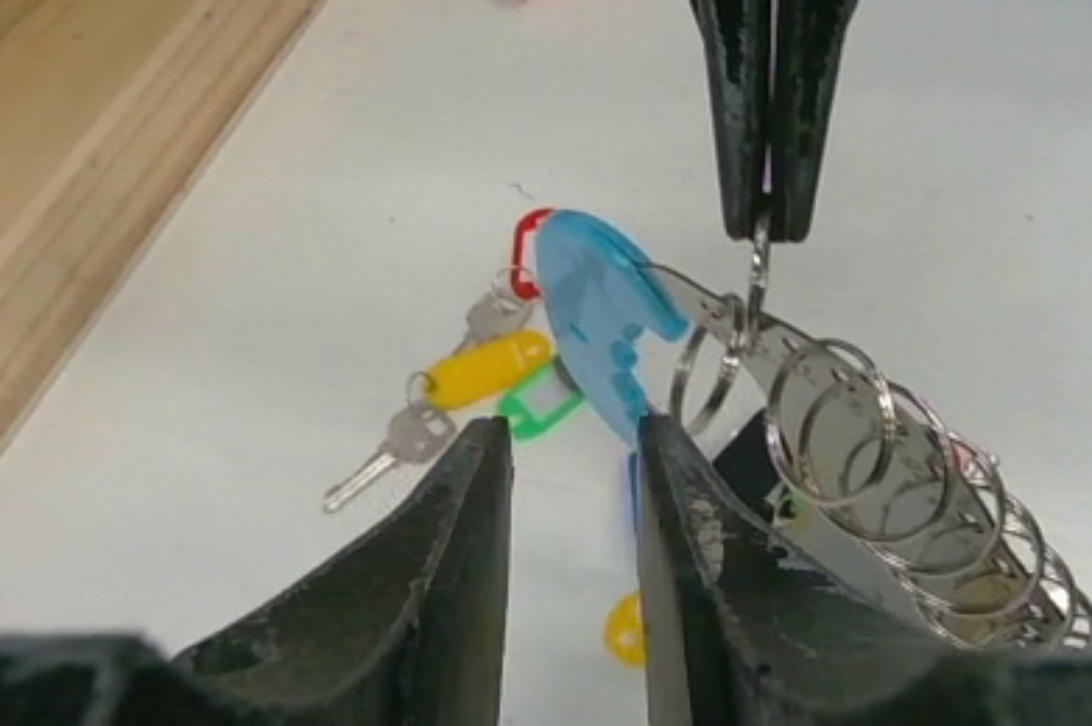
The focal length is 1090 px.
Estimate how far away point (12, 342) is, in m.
0.439
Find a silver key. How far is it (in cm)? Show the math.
Location: (417, 436)
Endpoints: (349, 502), (440, 411)
Apparent size = sqrt((440 - 349)^2 + (502 - 411)^2) = 129 px
Actual size ≈ 4.4 cm
Distance = focal length * actual size / apparent size = 1090 * 4.4 / 129 = 37.2 cm
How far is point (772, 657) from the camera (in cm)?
7.1
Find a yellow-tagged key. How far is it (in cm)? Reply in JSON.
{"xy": [492, 367], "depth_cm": 39.4}
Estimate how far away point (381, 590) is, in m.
0.087
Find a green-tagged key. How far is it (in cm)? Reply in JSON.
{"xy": [534, 403], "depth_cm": 38.0}
